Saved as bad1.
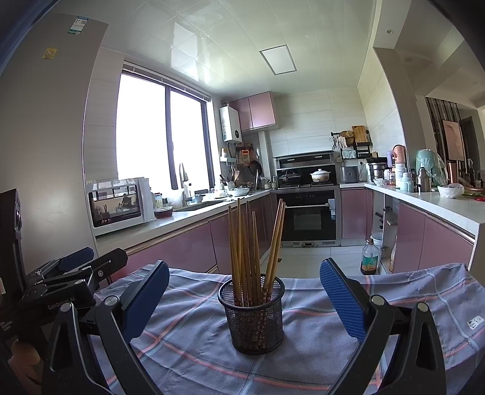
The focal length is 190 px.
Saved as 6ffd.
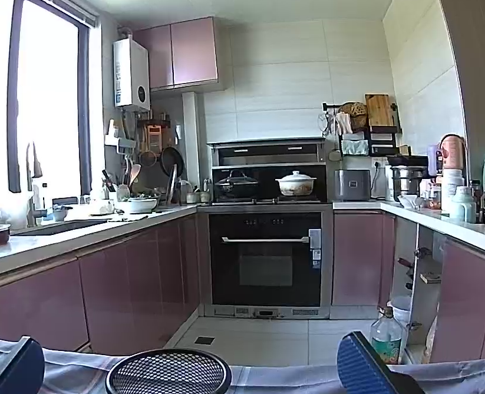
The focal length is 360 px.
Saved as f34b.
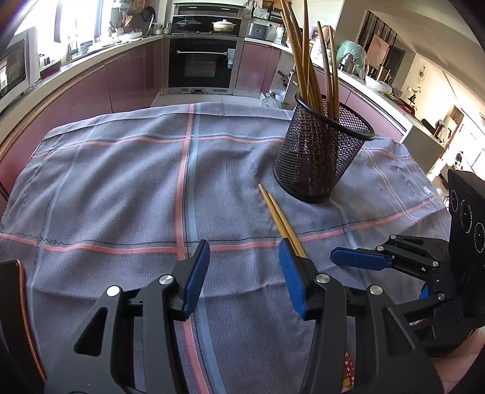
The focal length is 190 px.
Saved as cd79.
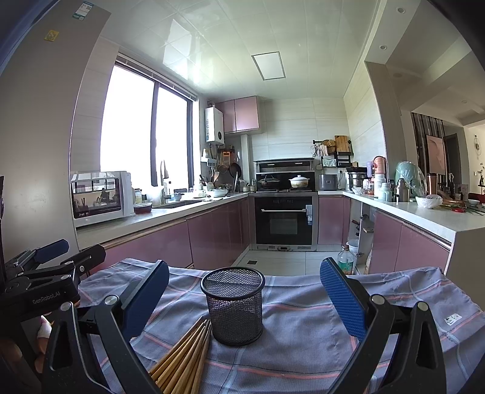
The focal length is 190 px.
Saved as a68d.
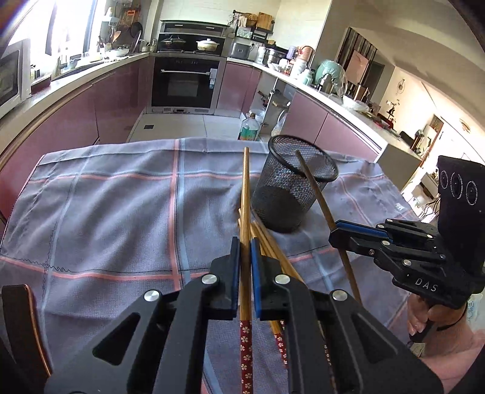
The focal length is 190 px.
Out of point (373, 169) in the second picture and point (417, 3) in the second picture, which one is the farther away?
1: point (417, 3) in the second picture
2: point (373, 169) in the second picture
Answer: 2
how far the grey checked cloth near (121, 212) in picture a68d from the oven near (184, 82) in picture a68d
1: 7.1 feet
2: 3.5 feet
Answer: 1
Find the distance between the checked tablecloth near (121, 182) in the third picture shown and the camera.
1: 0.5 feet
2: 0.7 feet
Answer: 1
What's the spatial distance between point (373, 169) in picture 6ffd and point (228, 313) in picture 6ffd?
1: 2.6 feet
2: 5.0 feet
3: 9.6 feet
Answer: 2
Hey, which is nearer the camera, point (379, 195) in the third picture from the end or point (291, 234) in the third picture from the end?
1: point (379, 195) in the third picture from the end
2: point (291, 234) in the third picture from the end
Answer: 2
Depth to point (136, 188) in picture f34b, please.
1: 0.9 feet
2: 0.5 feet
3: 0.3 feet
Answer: 2
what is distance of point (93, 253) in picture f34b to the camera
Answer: 0.4 feet
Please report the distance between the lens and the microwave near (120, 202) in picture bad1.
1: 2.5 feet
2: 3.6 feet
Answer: 1
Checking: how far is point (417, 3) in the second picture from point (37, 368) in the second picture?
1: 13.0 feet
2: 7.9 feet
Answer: 2
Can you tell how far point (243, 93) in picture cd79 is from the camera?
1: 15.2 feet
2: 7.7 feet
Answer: 2
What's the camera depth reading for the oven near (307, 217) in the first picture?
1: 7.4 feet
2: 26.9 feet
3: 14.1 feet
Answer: 1
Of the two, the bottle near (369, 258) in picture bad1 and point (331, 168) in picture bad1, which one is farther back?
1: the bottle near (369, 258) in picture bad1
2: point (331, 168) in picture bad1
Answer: 2
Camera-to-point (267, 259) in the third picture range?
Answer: 0.5 feet
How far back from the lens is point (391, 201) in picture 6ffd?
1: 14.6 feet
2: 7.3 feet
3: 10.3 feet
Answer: 2
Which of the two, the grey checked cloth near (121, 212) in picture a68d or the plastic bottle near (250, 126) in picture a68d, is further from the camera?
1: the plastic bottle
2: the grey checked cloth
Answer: 1
